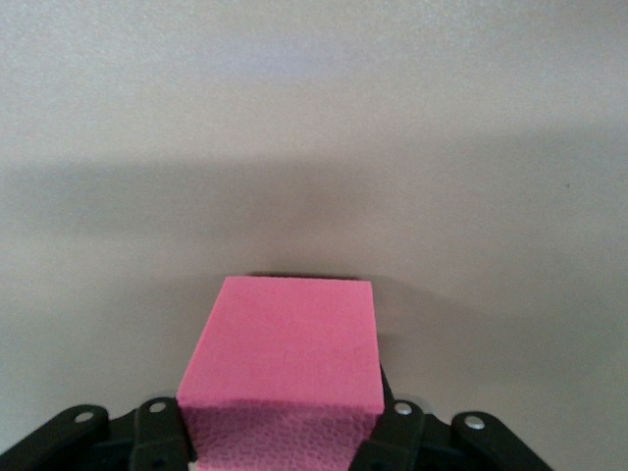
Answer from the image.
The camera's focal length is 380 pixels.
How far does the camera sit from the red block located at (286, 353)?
As far as I can tell, the red block located at (286, 353) is 0.119 metres from the camera.
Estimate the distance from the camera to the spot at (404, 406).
In this image, the depth of the spot at (404, 406) is roughly 0.115 metres.
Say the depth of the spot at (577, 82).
The z-distance from the camera to the spot at (577, 82) is 0.131 metres.
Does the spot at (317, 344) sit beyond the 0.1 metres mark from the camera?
yes
